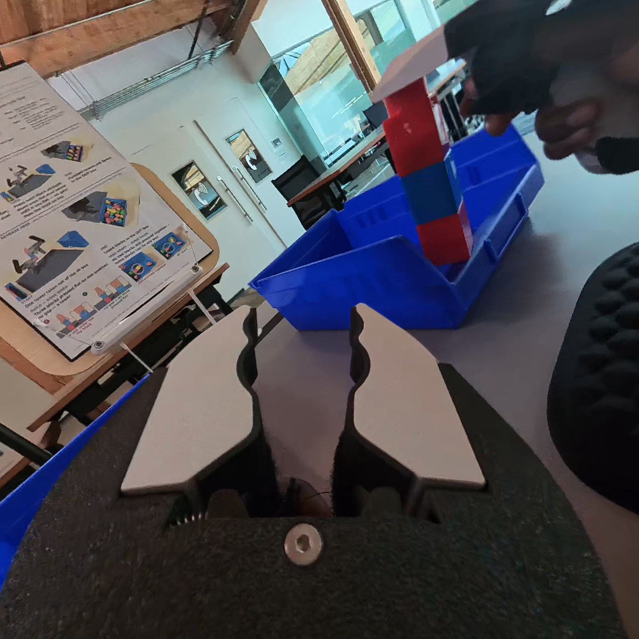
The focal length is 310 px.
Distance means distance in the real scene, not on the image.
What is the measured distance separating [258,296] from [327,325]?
151.38 inches

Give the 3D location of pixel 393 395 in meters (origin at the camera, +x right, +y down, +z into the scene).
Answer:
(0.019, 0.020, 0.083)

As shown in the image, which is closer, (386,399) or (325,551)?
(325,551)

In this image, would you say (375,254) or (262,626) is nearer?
(262,626)

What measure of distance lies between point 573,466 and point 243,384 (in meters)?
0.156

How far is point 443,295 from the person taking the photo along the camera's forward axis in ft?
0.813

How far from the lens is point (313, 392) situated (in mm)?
321

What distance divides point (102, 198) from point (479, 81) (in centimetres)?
56.0

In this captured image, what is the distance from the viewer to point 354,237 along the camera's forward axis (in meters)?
0.539

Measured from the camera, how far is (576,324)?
191 millimetres

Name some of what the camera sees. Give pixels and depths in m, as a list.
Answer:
- tower [431,178]: 0.225 m
- instruction board [54,208]: 0.469 m

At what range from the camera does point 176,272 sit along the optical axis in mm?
527

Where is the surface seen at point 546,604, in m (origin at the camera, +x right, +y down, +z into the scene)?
(0.033, 0.042, 0.047)

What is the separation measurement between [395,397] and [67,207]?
61.0 cm

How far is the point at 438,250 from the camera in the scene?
0.260m

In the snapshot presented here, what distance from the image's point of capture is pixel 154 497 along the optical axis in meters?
0.058

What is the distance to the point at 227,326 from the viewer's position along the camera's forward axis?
11.0cm

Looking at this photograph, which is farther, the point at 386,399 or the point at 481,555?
the point at 386,399
